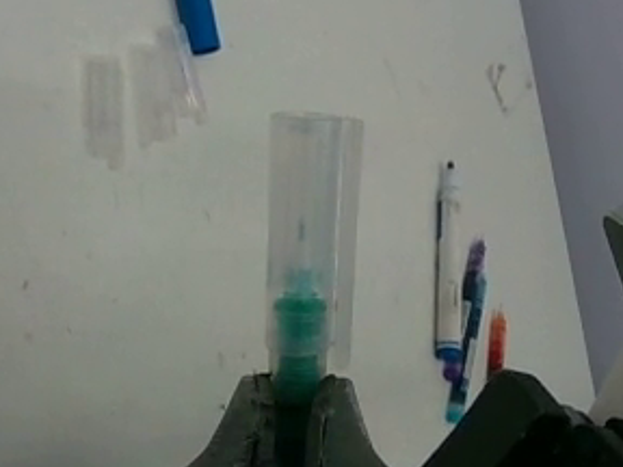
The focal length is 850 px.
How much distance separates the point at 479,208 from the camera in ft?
2.015

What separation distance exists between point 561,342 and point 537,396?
53.1 cm

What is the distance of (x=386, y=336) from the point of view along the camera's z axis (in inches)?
19.13

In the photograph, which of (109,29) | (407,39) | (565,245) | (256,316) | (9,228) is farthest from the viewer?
(565,245)

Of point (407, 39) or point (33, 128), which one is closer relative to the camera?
point (33, 128)

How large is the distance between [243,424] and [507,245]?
1.813ft

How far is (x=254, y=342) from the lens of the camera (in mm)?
396

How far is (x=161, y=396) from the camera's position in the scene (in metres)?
0.346

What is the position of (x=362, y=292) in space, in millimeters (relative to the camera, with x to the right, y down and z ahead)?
(29, 34, 476)

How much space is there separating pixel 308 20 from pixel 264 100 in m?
0.073

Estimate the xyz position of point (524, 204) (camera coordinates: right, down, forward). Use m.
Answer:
(0.176, -0.024, 0.685)

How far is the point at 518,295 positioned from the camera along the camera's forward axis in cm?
63.9

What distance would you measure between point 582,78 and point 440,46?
231 millimetres

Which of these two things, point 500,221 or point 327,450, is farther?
point 500,221

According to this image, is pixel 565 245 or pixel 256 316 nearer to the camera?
pixel 256 316

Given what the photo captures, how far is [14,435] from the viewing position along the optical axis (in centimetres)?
29.1

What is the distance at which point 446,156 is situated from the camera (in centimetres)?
58.8

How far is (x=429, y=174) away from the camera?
0.565 meters

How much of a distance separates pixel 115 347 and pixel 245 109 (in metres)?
0.146

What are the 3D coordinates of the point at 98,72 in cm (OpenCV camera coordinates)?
(-8.7, -6.6, 35.2)

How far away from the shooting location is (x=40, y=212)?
0.317 metres

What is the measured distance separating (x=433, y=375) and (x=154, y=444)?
0.745 ft

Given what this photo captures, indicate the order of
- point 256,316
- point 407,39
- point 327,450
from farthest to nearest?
point 407,39, point 256,316, point 327,450
